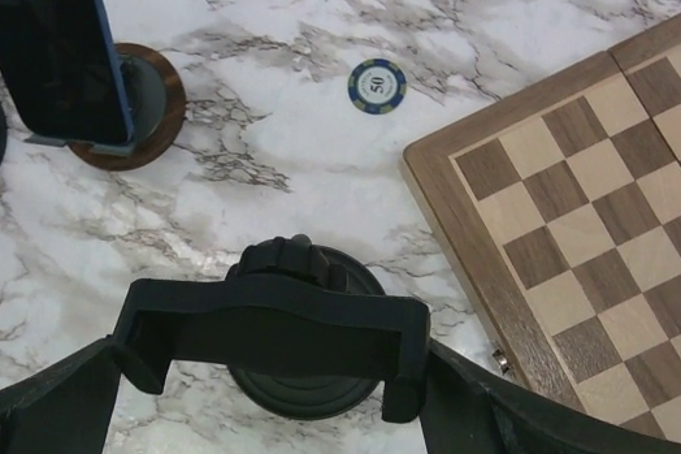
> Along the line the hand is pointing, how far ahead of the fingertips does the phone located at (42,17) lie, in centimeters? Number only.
18.7
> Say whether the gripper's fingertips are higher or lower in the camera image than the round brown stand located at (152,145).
lower
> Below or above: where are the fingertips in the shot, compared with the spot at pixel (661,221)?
below
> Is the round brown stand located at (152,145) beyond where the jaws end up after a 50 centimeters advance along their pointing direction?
no
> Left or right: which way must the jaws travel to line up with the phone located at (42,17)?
left
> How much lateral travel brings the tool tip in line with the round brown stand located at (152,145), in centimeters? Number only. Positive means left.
8.3
